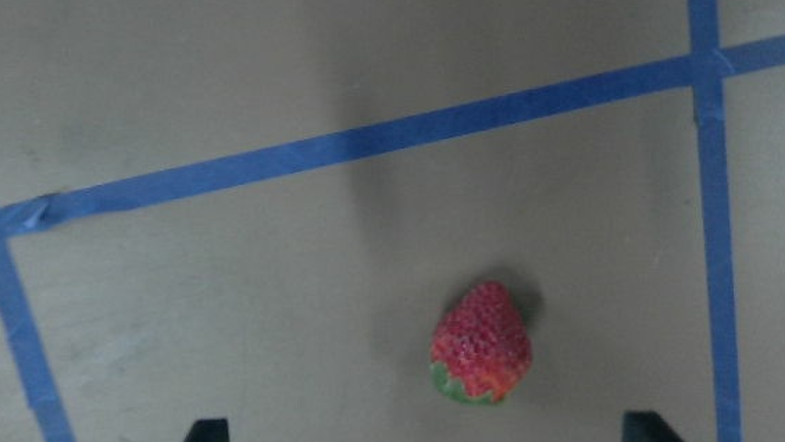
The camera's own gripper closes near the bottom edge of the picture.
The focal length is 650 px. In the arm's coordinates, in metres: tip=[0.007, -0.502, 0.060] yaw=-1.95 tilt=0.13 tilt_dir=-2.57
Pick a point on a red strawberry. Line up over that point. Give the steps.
Red strawberry: at (480, 352)
Where the gripper would land: (391, 335)
Gap right in the image ≈ 0.025 m
Gap up in the image ≈ 0.003 m
Image right, in the arm's axes = (cos(yaw), sin(yaw)) = (cos(-1.95), sin(-1.95)) = (-0.370, -0.929)
Image up, in the arm's axes = (-sin(yaw), cos(yaw)) = (0.929, -0.370)
Move = gap right · image right + gap up · image up = 0.025 · (-0.370, -0.929) + 0.003 · (0.929, -0.370) = (-0.006, -0.024) m
New position = tip + move = (0.007, -0.502) + (-0.006, -0.024) = (0.001, -0.526) m
Length of the move = √((-0.006)² + (-0.024)²) = 0.025 m
Lined up before the move (within 0.02 m)? 0.025 ≥ 0.02, so no
